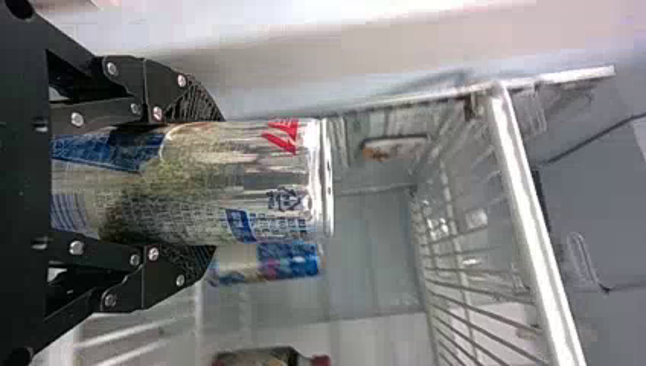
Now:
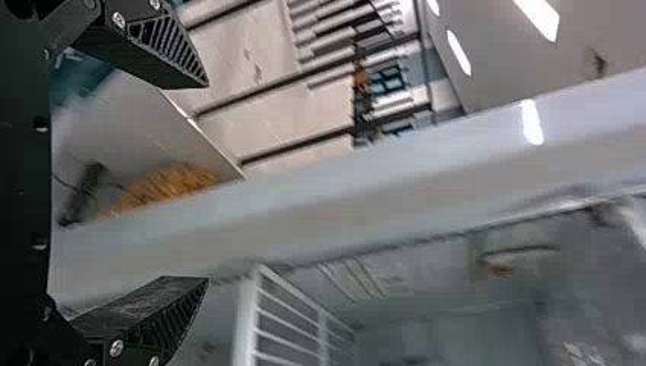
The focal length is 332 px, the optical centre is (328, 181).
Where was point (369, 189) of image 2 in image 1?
[224, 47]
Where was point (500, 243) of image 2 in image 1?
[380, 128]
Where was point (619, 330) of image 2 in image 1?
[462, 210]
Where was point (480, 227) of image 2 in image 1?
[363, 109]
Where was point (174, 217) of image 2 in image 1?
out of view
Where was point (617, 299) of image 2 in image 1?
[467, 185]
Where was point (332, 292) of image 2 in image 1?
hidden
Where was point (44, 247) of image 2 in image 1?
on the gripper
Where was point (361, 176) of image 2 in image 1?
[216, 27]
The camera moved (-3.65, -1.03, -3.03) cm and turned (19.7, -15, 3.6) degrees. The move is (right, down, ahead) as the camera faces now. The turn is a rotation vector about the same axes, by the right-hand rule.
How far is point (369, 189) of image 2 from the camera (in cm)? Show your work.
Same point in image 1: (224, 47)
Lens distortion: small
Without the rotation = (224, 47) rotated by (-19.7, 15, -3.6) degrees = (315, 175)
Disparity in x = 315 − 369 = -54 px
Pixels from centre = 315 − 328 = -13 px
Depth = (focal length × move right − pixels from centre × move ahead) ÷ disparity = (332 × (-3.65) − (-13) × (-3.03)) ÷ (-54) = (-1211.8 − 39.39) ÷ (-54) = -1251.19 ÷ (-54) = 23.2 cm
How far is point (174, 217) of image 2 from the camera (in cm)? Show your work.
Same point in image 1: out of view, so can't triangulate
Depth by eye ≈ 27.8 cm
